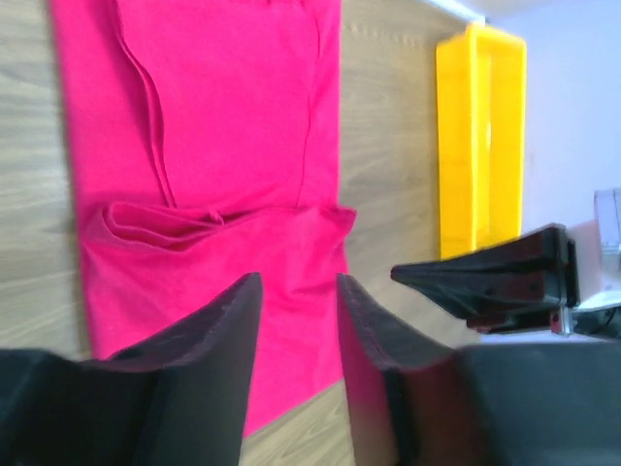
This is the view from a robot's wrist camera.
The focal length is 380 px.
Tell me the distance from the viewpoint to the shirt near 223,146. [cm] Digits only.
30.8
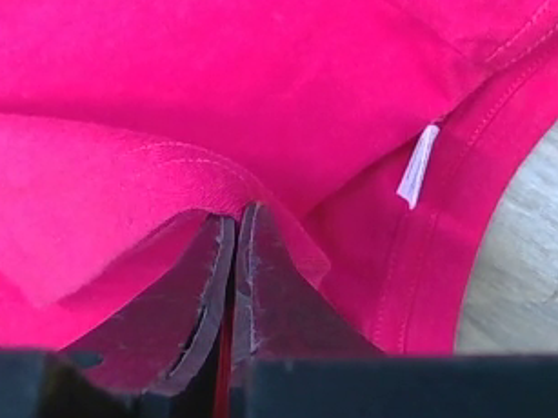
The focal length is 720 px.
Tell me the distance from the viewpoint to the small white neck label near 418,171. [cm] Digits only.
23.0
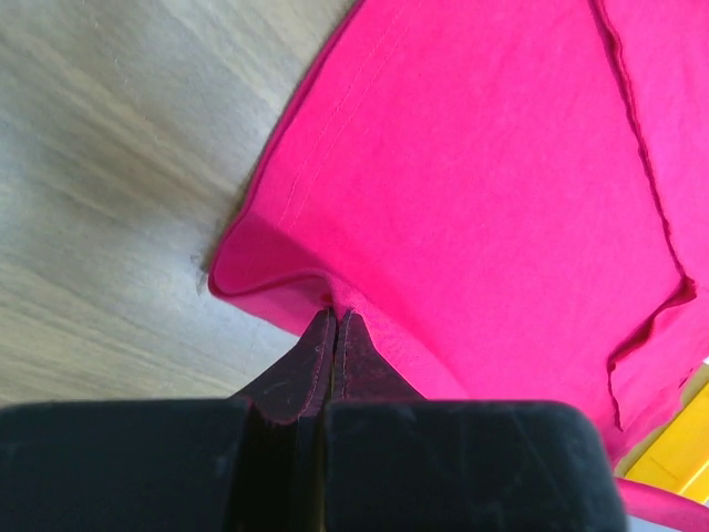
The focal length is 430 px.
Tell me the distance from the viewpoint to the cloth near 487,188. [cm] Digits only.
23.1
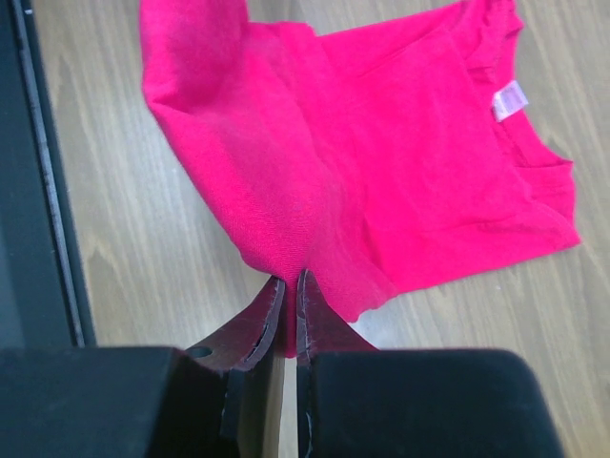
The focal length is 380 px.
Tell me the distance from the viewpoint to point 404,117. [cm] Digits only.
35.3
